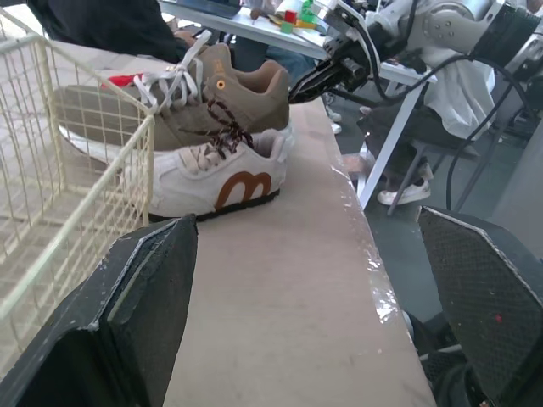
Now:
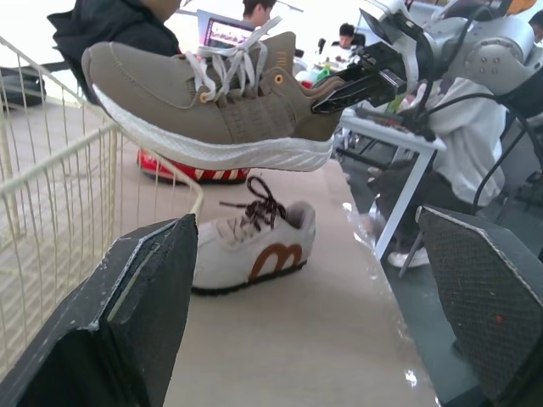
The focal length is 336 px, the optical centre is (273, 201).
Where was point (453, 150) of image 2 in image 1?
[445, 82]
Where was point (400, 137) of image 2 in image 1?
[391, 70]
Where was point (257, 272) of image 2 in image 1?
[224, 201]
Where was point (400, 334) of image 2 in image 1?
[370, 258]
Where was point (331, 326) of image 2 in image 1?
[300, 252]
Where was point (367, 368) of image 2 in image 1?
[334, 289]
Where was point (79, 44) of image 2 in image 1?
out of view
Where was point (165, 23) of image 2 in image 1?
out of view
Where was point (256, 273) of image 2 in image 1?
[223, 202]
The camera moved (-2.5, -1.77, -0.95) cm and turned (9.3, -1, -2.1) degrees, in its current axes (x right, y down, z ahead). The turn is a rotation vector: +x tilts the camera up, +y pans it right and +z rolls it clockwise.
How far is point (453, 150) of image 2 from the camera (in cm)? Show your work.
Match in image 1: (445, 82)
Lens distortion: small
Corrected for the turn = (445, 82) rotated by (-9.3, 1, 2.1) degrees = (448, 146)
Parallax in x = 448 - 453 = -5 px, too small to triangulate
Depth ≈ 145.2 cm
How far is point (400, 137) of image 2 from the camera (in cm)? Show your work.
Match in image 1: (391, 70)
Lens distortion: small
Corrected for the turn = (391, 70) rotated by (-9.3, 1, 2.1) degrees = (396, 133)
Parallax in x = 396 - 400 = -4 px, too small to triangulate
Depth ≈ 135.4 cm
